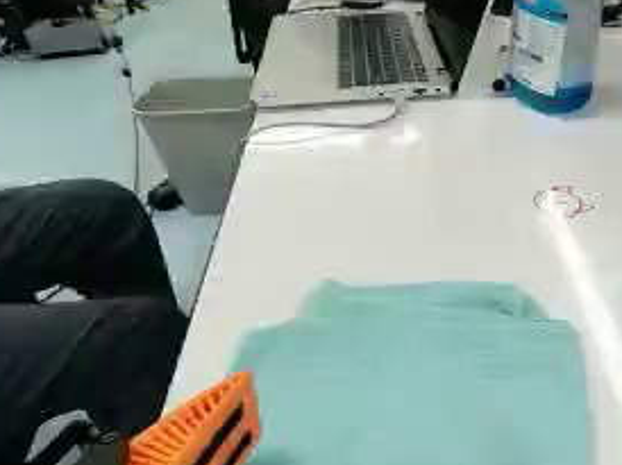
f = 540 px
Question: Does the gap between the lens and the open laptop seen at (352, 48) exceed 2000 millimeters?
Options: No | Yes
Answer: No

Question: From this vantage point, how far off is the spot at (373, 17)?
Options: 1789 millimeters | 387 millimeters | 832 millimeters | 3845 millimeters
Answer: 832 millimeters

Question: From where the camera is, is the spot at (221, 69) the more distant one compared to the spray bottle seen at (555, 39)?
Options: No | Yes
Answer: Yes

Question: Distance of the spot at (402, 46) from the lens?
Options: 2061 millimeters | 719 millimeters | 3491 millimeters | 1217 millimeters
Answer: 719 millimeters

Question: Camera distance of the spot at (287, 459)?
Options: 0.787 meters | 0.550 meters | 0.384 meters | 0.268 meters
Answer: 0.268 meters

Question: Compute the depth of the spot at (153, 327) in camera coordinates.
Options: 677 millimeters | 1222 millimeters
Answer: 677 millimeters

